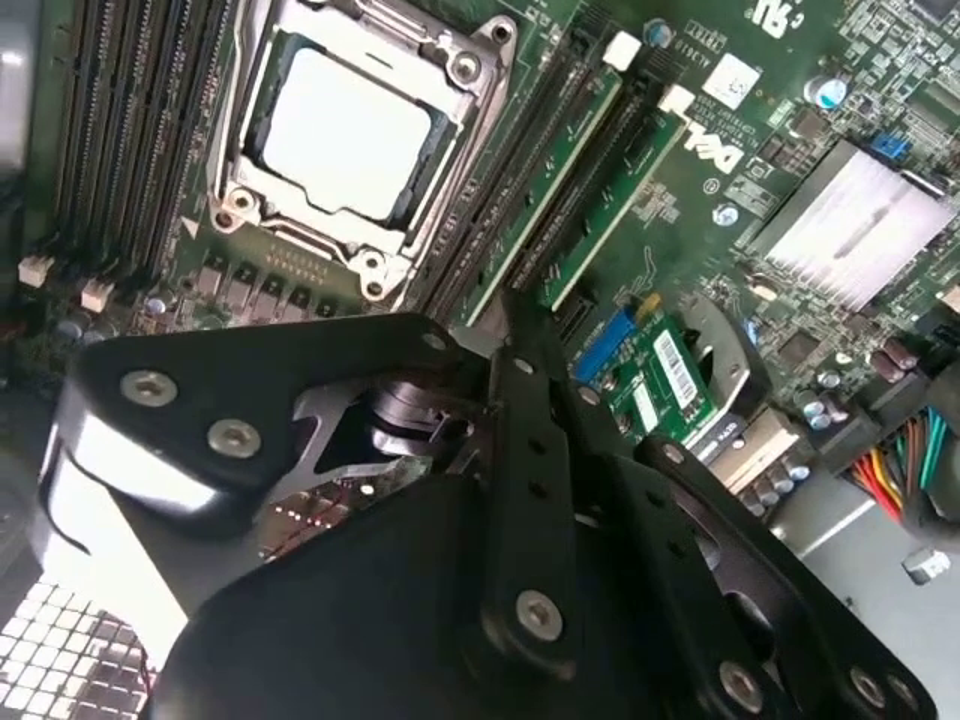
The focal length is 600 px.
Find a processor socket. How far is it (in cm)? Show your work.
Position in the image: (362, 111)
Edges: (238, 64), (470, 173)
Size in the image = sqrt((470 - 238)^2 + (173 - 64)^2) = 256 px
Real size: about 7.5 cm
Distance = focal length * real size / size in the image = 600 * 7.5 / 256 = 17.6 cm
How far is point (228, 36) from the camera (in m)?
0.170
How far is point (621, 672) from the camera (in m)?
0.070
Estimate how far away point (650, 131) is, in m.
0.170
